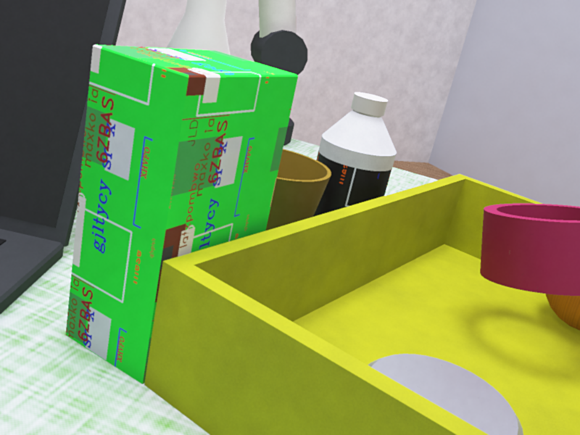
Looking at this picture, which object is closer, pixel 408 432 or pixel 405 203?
pixel 408 432

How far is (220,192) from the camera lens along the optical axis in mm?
329

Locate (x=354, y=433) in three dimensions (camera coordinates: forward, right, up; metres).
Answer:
(0.254, 0.027, -0.089)

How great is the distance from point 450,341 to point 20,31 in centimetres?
38.2

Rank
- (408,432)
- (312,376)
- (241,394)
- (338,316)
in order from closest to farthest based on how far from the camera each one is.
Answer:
1. (408,432)
2. (312,376)
3. (241,394)
4. (338,316)

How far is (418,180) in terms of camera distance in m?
0.87

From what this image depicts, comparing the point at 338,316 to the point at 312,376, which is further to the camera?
the point at 338,316

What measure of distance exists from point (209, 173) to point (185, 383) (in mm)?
107

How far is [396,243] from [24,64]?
1.060 ft

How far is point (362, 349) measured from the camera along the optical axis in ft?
1.34

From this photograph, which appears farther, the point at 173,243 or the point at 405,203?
the point at 405,203

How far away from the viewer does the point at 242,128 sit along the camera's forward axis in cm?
32.5

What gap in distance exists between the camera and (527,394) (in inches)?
15.70

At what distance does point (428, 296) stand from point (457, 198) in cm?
14.6

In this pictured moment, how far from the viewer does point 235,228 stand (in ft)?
1.17

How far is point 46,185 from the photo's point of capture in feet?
1.45

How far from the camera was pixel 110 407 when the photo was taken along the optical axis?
310 mm

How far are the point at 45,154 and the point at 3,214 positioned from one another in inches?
2.03

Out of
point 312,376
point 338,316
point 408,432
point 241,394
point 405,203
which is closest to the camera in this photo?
point 408,432

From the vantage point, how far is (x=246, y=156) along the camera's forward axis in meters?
0.34

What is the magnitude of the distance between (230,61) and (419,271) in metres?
0.29

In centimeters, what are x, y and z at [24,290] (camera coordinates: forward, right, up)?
(38.7, -16.7, -4.6)

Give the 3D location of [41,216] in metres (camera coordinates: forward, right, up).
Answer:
(0.440, -0.177, 0.001)
